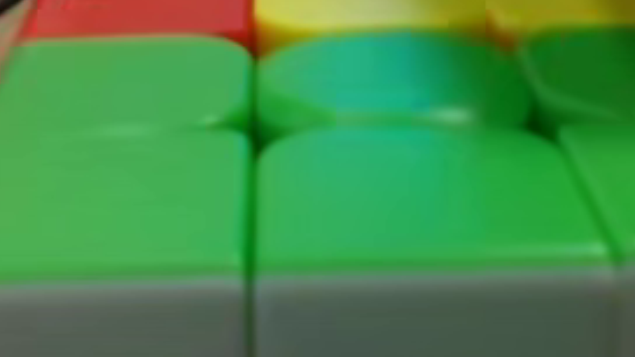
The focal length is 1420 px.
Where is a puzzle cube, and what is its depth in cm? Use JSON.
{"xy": [400, 75], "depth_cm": 9.6}
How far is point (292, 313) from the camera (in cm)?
7.2
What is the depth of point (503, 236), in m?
0.075
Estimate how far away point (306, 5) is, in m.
0.111
